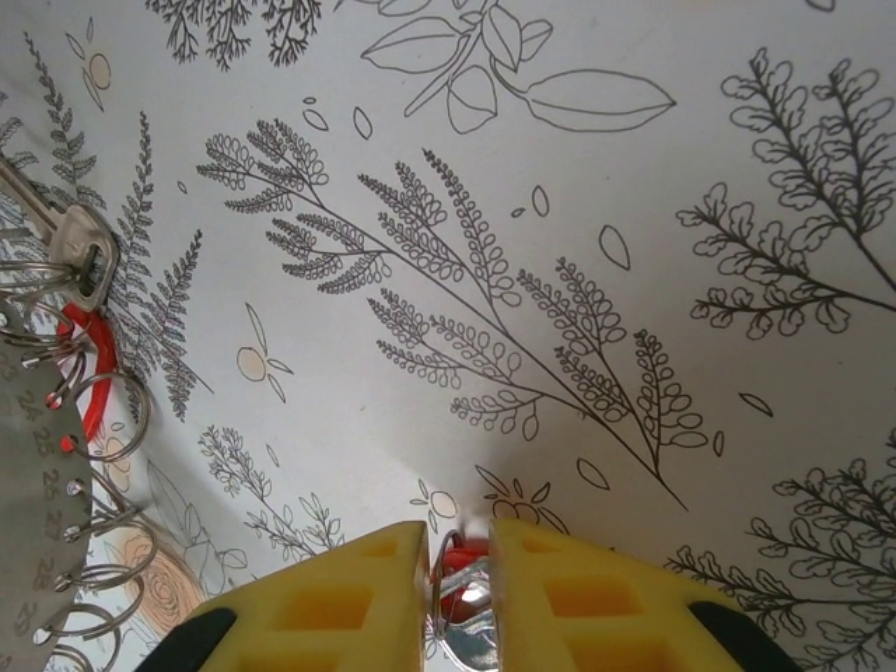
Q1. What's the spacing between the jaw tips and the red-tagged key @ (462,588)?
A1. Close to 1.9cm.

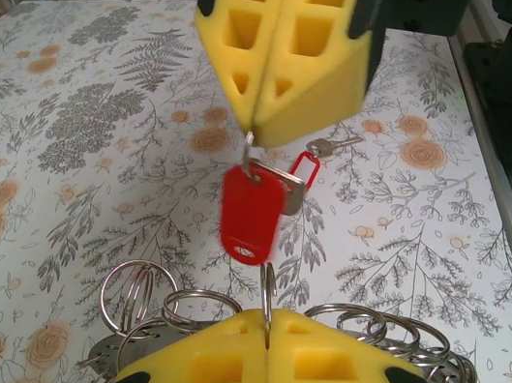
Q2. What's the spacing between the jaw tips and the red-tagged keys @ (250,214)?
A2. Close to 3.9cm.

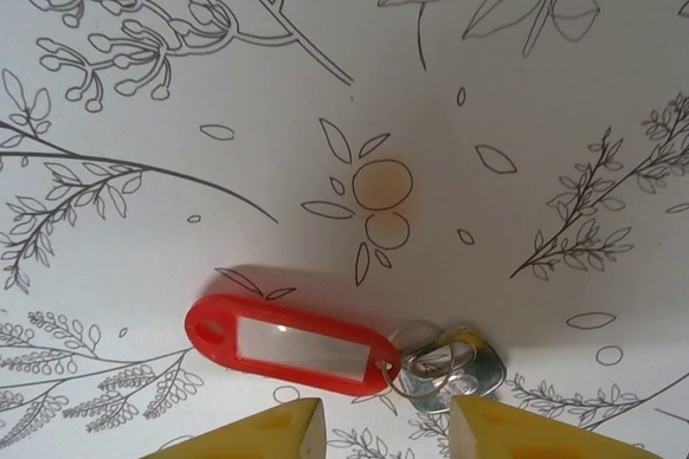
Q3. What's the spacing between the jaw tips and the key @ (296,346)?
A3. Close to 2.8cm.

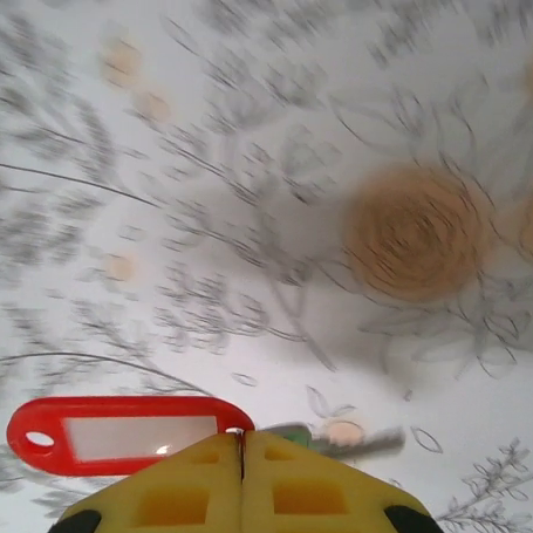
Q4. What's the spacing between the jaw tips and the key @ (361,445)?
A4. Close to 6.3cm.

